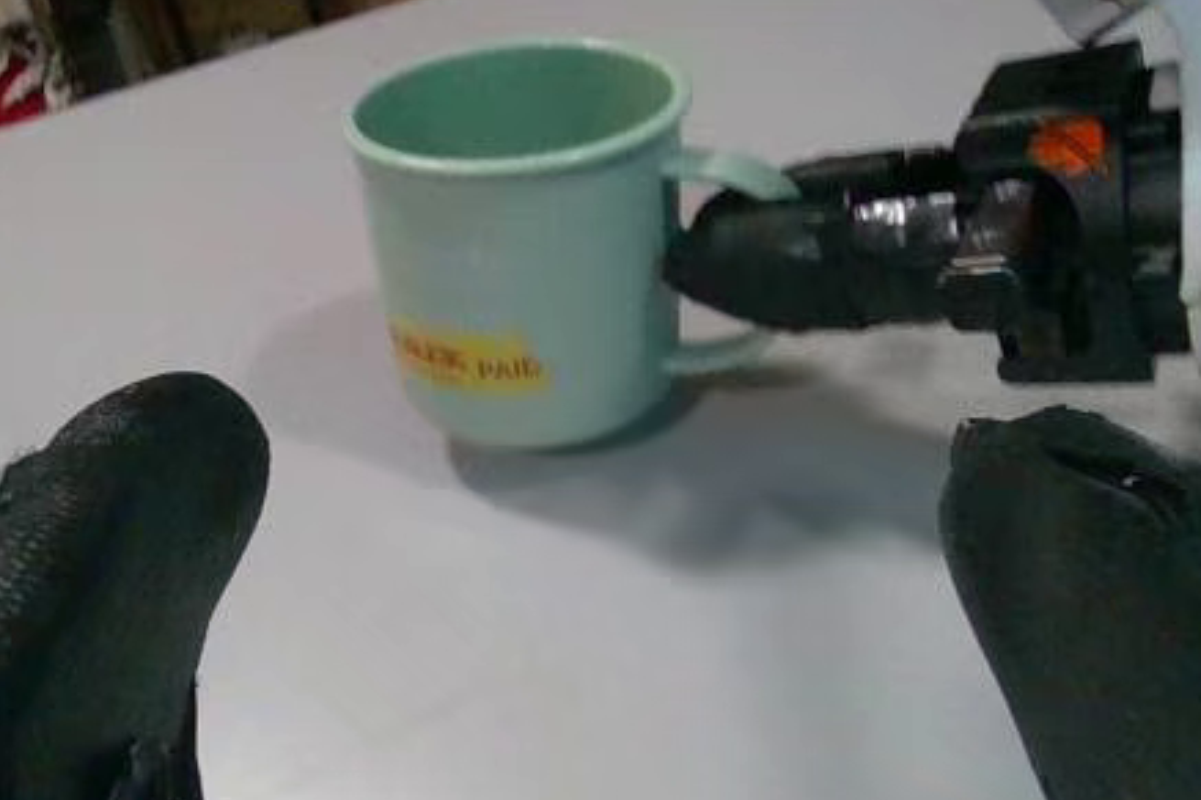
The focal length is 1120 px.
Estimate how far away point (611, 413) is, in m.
0.289
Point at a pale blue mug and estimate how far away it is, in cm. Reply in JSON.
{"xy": [523, 163], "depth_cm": 25.0}
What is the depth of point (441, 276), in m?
0.270
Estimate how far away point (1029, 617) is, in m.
0.087
